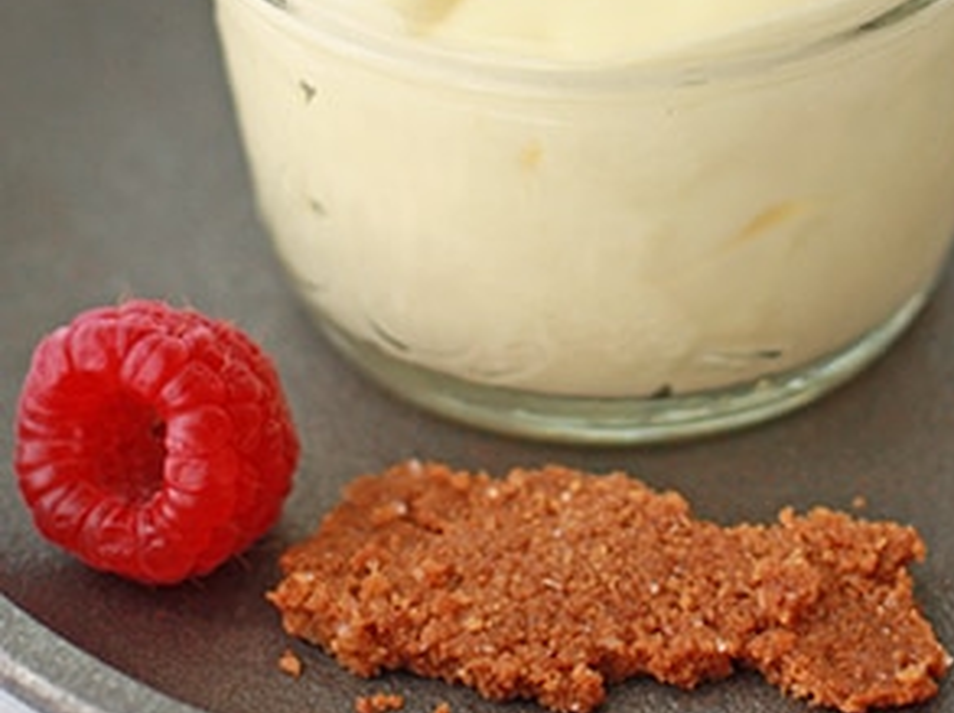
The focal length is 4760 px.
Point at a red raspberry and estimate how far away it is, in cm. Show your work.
Pixel: (154, 441)
Opposite edges: (37, 353), (268, 529)
Size in pixels = √((268 - 37)² + (529 - 353)²) = 290 px
Real size ≈ 2.3 cm
Distance = focal length · real size / size in pixels = 4760 · 2.3 / 290 = 37.8 cm
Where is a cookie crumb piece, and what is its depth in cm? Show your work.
Pixel: (610, 590)
Opposite edges: (284, 564), (929, 623)
Size in pixels = √((929 - 284)² + (623 - 564)²) = 648 px
Real size ≈ 5.0 cm
Distance = focal length · real size / size in pixels = 4760 · 5.0 / 648 = 36.7 cm
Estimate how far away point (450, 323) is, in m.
0.391
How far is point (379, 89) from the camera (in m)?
0.382
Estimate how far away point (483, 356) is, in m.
0.392
